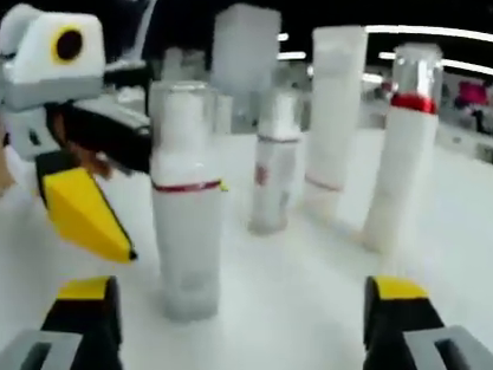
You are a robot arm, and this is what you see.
**If you scatter-plot the objects' pixel coordinates on matplotlib's default y-up axes without inverting them, which of the tall white tube located at x=410, y=118 or the small bottle located at x=185, y=174 is plotted higher?**
the small bottle

**Which side should I shove the tall white tube located at x=410, y=118 from, right or left, so it slides out of the frame across the closer side edge?**
left

**Suppose we store range-from-camera for the small bottle located at x=185, y=174 and the tall white tube located at x=410, y=118. Which gets the maximum of the two ranges, the tall white tube located at x=410, y=118 or the small bottle located at x=185, y=174?**
the tall white tube

**Cropping slivers off the image's lower edge, which object is lost sooner, the small bottle located at x=185, y=174 or the tall white tube located at x=410, y=118?**
the small bottle

**If the arms must not cross, with one working from the image's left and the other from its right, which object goes to the left arm, the tall white tube located at x=410, y=118 or the small bottle located at x=185, y=174?**
the small bottle

